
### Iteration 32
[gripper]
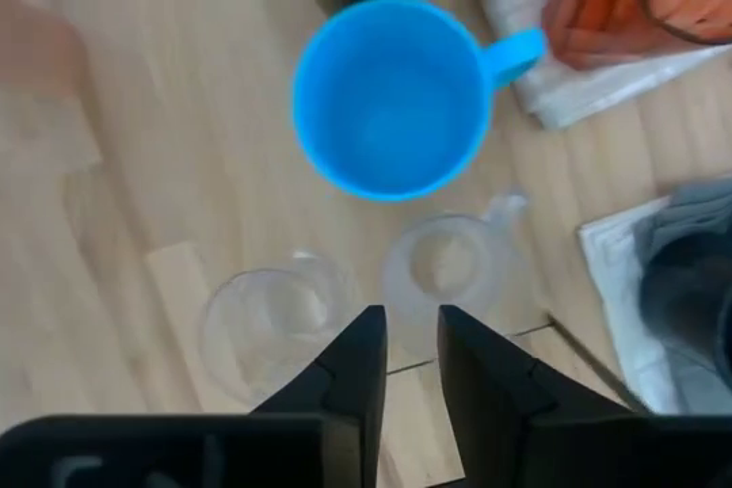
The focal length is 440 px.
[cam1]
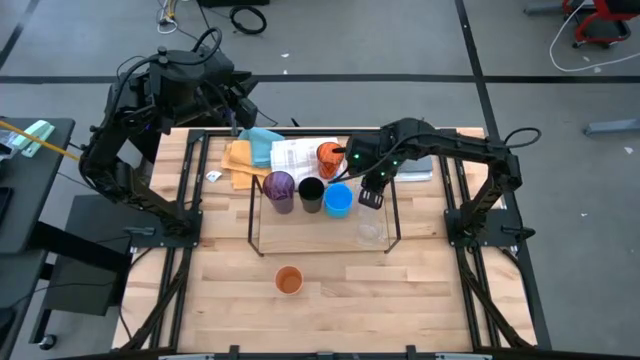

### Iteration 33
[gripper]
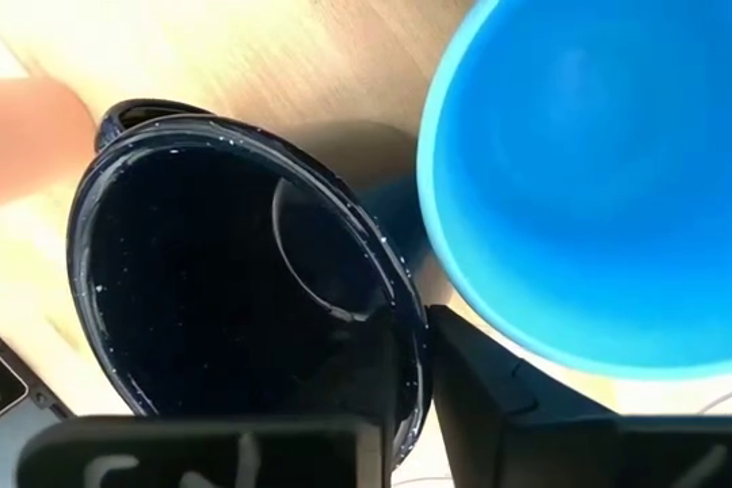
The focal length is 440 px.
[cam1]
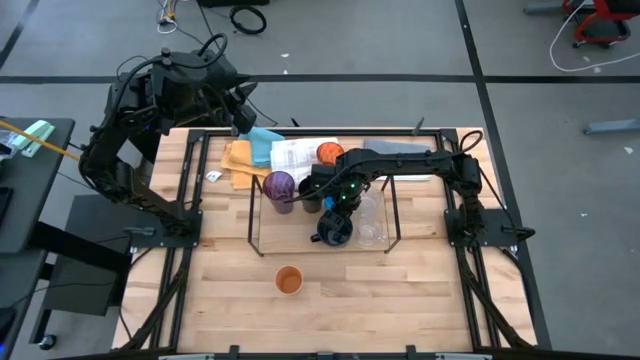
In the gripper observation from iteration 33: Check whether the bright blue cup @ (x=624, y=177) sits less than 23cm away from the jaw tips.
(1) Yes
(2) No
(1) Yes
